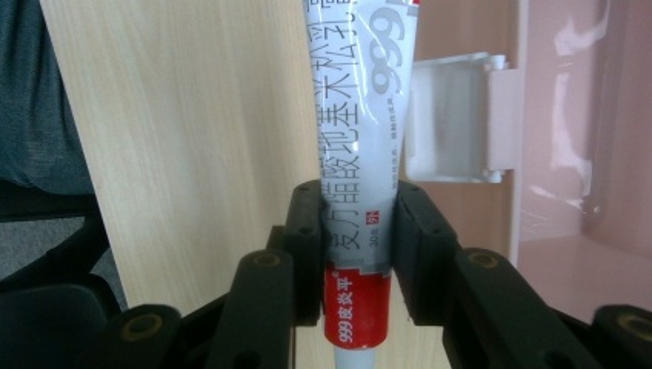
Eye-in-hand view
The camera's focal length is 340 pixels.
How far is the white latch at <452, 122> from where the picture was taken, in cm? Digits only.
12.4

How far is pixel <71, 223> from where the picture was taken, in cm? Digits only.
82.0

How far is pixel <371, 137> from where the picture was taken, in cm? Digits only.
8.3

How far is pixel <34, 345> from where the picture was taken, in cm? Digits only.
25.5

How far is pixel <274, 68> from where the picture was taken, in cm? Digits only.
21.9

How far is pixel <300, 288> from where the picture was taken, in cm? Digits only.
7.7

